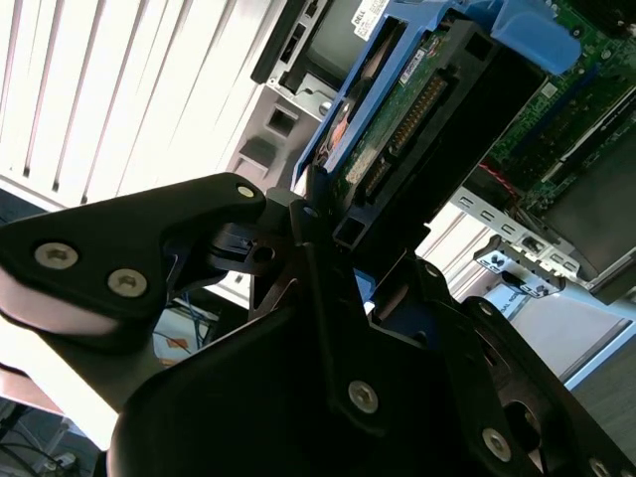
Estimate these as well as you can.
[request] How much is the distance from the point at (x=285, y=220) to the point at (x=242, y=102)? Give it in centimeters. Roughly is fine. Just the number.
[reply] 37
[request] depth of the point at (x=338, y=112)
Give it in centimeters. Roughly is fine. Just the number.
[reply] 19
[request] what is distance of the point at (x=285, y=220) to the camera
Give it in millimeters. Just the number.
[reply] 120
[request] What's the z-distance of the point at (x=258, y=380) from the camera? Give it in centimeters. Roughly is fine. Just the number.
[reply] 7
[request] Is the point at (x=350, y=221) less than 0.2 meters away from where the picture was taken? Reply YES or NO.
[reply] YES
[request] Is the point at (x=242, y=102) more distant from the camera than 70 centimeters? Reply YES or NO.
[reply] NO
